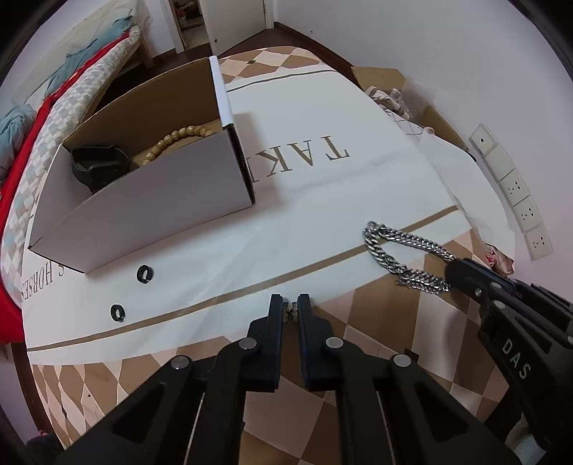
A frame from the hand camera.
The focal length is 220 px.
1. Which is nearer to the camera, would you say: pixel <447, 103> or the cloth-covered table at <322, 200>? Tell me briefly.
The cloth-covered table at <322, 200>.
2. How much more distant from the viewpoint is pixel <398, 88> than pixel <136, 231>? Tell me briefly.
Pixel <398, 88> is 448 millimetres farther back.
3. What's the depth of the white cardboard box at <161, 200> in this frame? Tell me briefly.
It's about 110 millimetres away.
